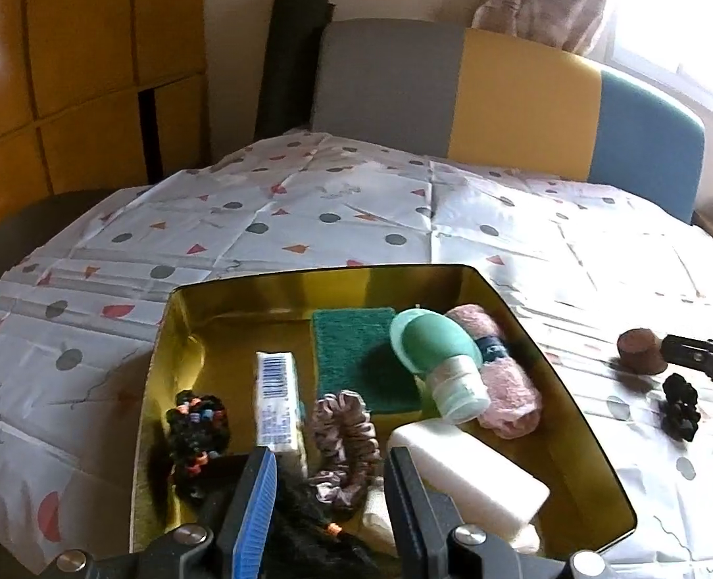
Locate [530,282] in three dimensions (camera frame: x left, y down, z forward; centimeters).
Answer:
(-21.6, -1.4, 47.1)

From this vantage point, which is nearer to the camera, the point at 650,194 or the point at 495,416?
the point at 495,416

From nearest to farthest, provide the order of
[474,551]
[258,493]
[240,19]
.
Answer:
1. [474,551]
2. [258,493]
3. [240,19]

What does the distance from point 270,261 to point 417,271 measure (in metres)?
0.173

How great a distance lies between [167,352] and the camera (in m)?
0.278

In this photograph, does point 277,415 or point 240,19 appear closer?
point 277,415

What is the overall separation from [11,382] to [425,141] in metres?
1.000

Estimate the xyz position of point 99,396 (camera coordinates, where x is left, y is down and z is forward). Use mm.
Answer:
(211, 82, 275)

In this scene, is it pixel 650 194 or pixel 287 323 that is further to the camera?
pixel 650 194

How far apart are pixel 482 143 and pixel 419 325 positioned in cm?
84.3

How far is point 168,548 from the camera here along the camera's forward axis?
6.1 centimetres

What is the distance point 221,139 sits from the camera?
1430mm

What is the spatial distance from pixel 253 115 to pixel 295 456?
1.418m

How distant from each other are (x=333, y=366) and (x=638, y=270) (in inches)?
22.74

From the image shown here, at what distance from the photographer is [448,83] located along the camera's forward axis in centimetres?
93.3

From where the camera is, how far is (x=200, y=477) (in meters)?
0.201

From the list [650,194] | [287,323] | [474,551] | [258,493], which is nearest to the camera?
[474,551]

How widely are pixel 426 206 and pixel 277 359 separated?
437 millimetres

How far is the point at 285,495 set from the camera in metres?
0.199

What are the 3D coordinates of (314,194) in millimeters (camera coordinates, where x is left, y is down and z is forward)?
(64, -148, 614)

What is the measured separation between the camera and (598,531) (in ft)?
0.630

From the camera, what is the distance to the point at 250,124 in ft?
4.548

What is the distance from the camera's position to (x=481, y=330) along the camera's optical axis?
0.313m
